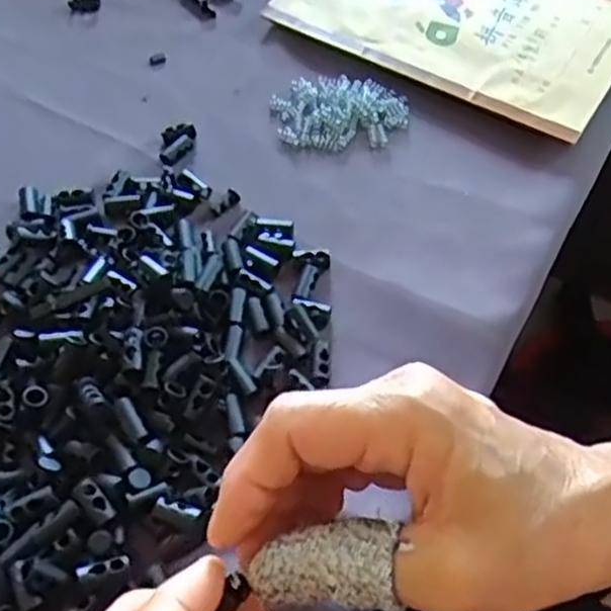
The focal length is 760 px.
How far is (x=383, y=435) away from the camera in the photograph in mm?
203

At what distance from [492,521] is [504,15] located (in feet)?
1.13

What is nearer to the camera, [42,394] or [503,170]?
[42,394]

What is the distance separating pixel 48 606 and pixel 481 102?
318mm

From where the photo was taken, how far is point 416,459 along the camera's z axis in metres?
0.20

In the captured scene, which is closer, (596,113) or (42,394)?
(42,394)

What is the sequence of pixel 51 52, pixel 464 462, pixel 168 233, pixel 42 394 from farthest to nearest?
pixel 51 52 > pixel 168 233 > pixel 42 394 > pixel 464 462

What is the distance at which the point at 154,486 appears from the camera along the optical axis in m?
0.30

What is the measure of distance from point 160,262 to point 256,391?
76 mm

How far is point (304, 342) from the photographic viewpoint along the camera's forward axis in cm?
34.1

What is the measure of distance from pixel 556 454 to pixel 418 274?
160 mm

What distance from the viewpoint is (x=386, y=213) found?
1.260 ft

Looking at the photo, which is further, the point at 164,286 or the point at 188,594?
the point at 164,286

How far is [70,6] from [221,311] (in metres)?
0.26

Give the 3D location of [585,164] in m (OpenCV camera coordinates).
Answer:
(0.149, -0.075, 0.388)

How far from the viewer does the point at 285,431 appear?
209mm

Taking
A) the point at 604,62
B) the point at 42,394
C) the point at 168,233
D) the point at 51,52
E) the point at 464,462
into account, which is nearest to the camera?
the point at 464,462

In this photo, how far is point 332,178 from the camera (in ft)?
1.31

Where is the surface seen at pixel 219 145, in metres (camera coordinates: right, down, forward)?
(-0.047, -0.088, 0.416)

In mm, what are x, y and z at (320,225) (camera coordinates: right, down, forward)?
(8, -41, 380)

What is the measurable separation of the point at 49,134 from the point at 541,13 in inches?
11.79

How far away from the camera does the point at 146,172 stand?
40.6 centimetres

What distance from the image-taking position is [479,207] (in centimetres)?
38.4
